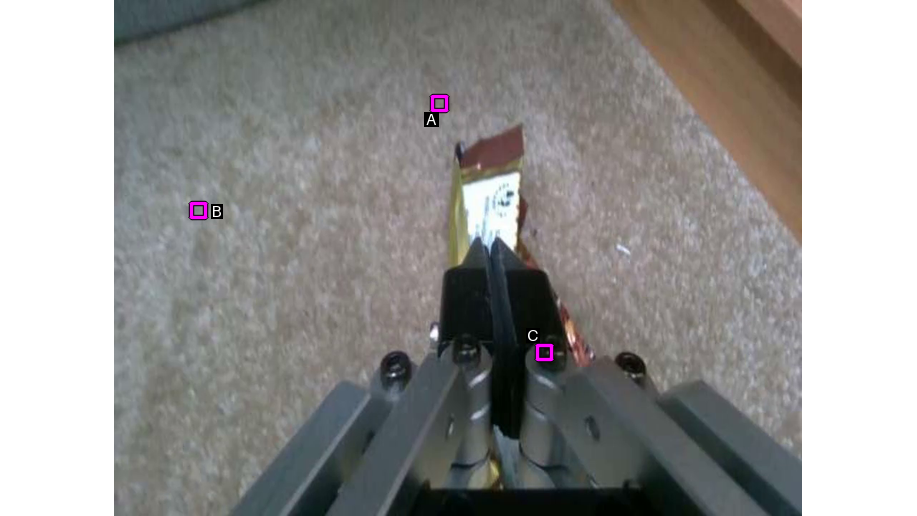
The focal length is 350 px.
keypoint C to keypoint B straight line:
180 millimeters.
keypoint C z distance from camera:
92 millimeters.
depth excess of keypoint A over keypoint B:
48 millimeters.
